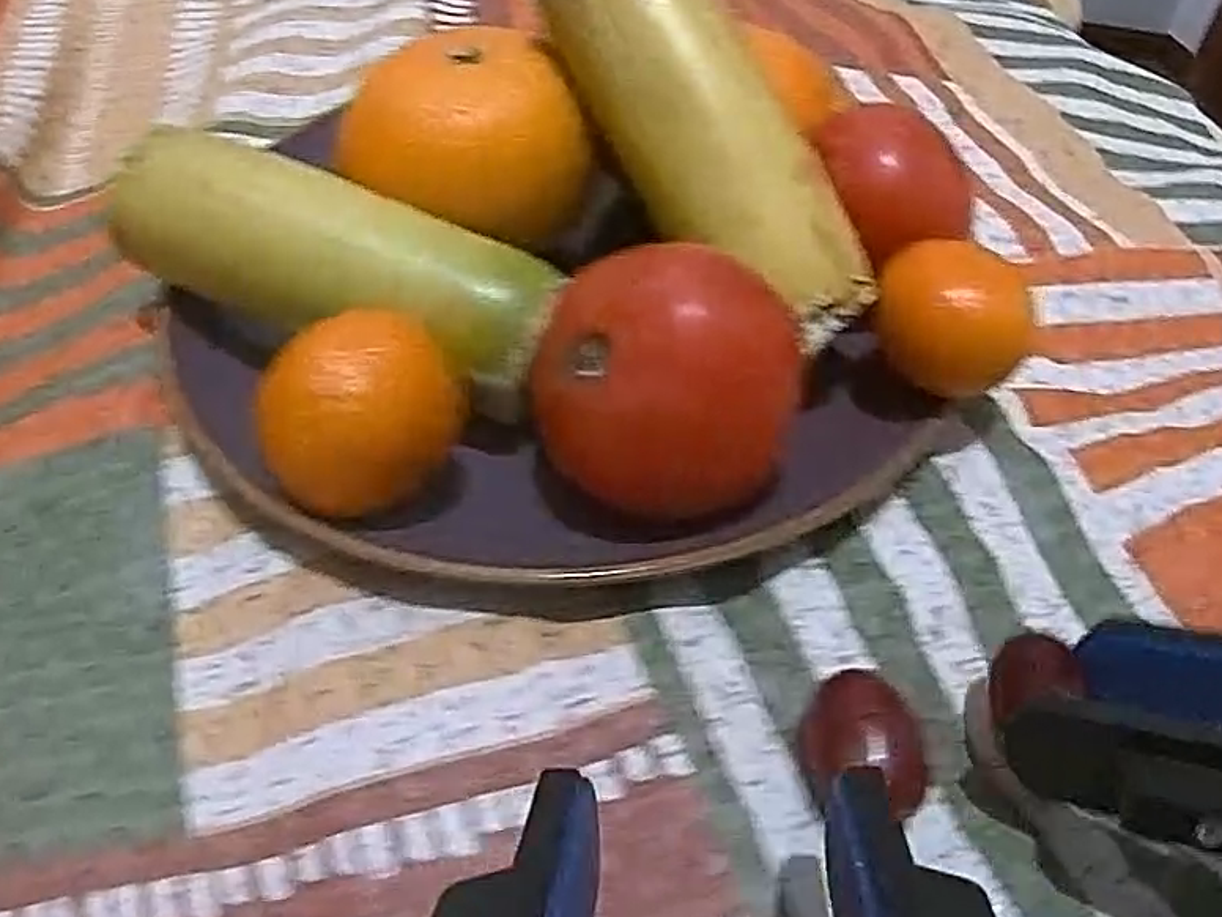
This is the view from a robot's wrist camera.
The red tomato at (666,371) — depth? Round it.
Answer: 6 inches
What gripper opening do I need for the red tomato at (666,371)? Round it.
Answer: 2 inches
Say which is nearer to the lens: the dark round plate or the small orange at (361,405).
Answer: The small orange
